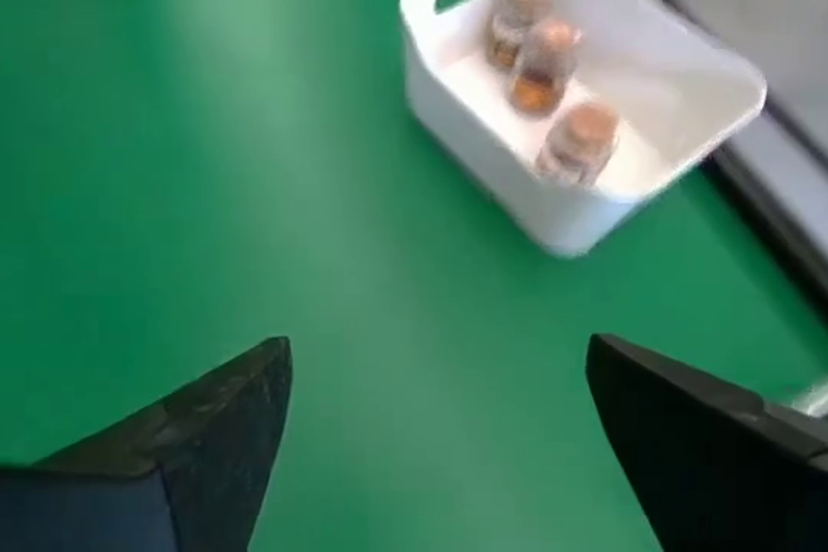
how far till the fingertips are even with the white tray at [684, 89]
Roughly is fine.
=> Around 10 inches
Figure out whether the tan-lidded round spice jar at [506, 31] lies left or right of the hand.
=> Right
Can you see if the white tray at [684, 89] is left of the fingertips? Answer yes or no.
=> No
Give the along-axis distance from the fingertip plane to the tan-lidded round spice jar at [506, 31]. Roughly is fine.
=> Around 12 inches
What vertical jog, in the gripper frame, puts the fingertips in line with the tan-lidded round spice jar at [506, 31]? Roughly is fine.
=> Up 4 inches
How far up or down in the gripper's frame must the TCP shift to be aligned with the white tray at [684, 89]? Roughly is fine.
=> Up 2 inches
